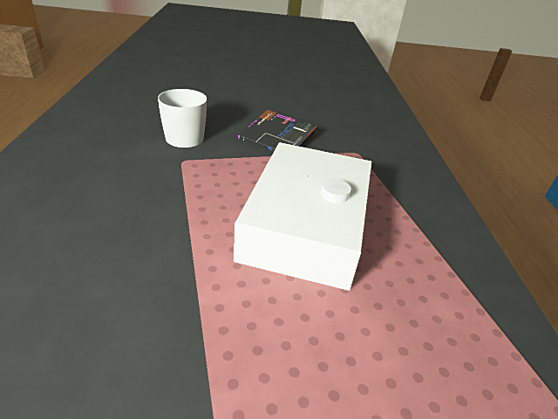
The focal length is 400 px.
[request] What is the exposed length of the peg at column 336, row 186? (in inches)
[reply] approximately 0.5 inches
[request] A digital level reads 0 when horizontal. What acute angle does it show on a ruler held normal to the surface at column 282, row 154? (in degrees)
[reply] approximately 90 degrees
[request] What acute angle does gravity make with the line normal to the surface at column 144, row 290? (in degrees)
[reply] approximately 0 degrees
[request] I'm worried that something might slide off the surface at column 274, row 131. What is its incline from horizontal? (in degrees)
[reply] approximately 9 degrees
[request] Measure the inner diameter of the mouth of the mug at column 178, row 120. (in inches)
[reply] approximately 3.2 inches
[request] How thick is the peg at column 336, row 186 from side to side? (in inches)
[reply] approximately 1.5 inches
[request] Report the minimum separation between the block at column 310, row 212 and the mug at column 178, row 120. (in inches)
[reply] approximately 6.4 inches
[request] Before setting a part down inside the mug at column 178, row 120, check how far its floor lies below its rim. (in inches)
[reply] approximately 2.9 inches
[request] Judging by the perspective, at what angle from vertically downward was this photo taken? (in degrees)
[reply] approximately 53 degrees
